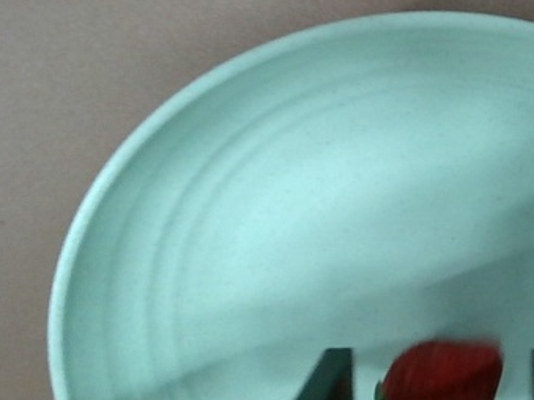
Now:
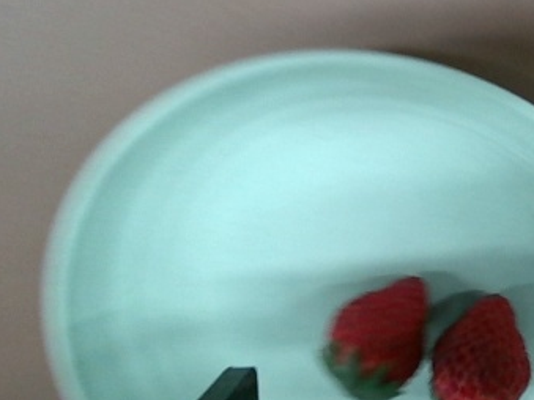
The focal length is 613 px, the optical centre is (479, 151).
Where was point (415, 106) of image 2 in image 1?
[421, 77]
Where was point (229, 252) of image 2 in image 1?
[247, 297]
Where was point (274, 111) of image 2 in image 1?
[262, 120]
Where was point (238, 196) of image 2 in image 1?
[243, 229]
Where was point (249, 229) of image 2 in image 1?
[264, 264]
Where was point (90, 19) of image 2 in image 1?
[25, 68]
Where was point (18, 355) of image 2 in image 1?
out of view
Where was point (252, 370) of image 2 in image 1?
on the gripper
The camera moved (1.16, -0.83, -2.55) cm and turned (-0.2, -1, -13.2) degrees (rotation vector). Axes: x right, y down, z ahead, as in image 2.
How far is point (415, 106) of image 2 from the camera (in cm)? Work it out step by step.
Match in image 1: (421, 77)
Lens distortion: small
Without the rotation = (421, 77) rotated by (0.2, 1, 13.2) degrees = (450, 65)
Parallax in y = 65 - 106 = -41 px
Pixels from centre = 65 - 151 = -86 px
Depth = (focal length · move down - pixels from centre · move ahead) / parallax = (613 · (-0.83) - (-86) · (-2.55)) / (-41) = (-508.79 - 219.3) / (-41) = -728.09 / (-41) = 17.8 cm
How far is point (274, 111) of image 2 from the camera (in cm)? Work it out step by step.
Match in image 1: (262, 120)
Lens distortion: small
Without the rotation = (262, 120) rotated by (0.2, 1, 13.2) degrees = (287, 71)
Parallax in y = 71 - 111 = -40 px
Pixels from centre = 71 - 151 = -80 px
Depth = (focal length · move down - pixels from centre · move ahead) / parallax = (613 · (-0.83) - (-80) · (-2.55)) / (-40) = (-508.79 - 204) / (-40) = -712.79 / (-40) = 17.8 cm
